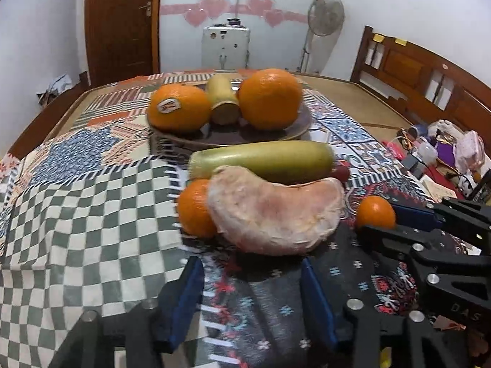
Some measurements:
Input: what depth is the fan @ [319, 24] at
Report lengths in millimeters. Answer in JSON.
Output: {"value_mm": 1224}
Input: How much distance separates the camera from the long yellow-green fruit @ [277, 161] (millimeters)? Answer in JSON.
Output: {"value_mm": 154}
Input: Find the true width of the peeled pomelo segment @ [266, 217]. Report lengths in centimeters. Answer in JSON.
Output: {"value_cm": 4.2}
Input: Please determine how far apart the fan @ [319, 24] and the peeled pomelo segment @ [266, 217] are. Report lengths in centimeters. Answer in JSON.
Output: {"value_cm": 188.0}
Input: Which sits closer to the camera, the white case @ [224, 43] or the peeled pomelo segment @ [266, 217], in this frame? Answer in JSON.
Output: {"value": "peeled pomelo segment"}
